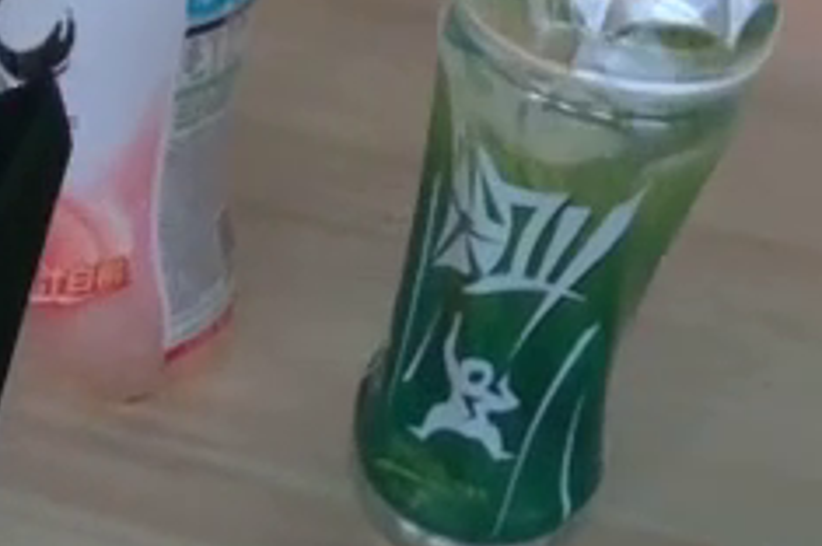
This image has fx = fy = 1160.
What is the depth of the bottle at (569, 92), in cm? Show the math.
Physical size: about 5.9 cm
Edge pixels: (437, 63), (731, 128)
Apparent size = sqrt((731 - 437)^2 + (128 - 63)^2) = 301 px
Depth = focal length * physical size / apparent size = 1160 * 5.9 / 301 = 22.7 cm
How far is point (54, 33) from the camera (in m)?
0.248
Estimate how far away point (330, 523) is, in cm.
31.5
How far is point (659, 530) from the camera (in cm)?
33.1
